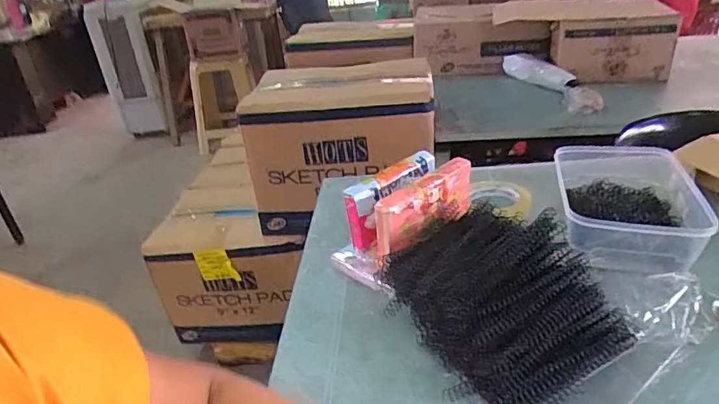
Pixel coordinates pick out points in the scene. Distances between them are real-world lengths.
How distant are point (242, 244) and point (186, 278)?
23.8 centimetres

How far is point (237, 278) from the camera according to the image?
62.17 inches

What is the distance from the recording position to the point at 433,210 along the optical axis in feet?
2.13

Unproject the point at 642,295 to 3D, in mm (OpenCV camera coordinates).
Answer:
(309, 102, 566)

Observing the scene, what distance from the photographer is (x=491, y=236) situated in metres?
0.55

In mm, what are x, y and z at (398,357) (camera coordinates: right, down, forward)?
(40, 159, 529)

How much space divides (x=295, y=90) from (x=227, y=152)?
70.1 cm

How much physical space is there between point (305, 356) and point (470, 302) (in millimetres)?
194

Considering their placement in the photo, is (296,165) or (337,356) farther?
(296,165)

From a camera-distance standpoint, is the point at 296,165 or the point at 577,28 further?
the point at 577,28

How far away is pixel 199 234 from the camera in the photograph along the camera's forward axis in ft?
5.32

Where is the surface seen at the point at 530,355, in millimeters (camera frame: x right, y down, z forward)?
(157, 141, 475)

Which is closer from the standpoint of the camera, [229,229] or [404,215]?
[404,215]

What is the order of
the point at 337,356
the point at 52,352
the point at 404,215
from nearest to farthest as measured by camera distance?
the point at 52,352
the point at 337,356
the point at 404,215

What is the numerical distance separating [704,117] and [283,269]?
1.19m

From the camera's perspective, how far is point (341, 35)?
97.83 inches

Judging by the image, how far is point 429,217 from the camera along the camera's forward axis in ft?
2.14

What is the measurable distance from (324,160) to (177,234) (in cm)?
58.4

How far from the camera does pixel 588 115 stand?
1.44 meters

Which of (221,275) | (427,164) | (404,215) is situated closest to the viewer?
(404,215)

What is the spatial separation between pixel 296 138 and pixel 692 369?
3.479 feet

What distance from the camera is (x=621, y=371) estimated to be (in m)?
0.49

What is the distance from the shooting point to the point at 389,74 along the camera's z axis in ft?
5.05
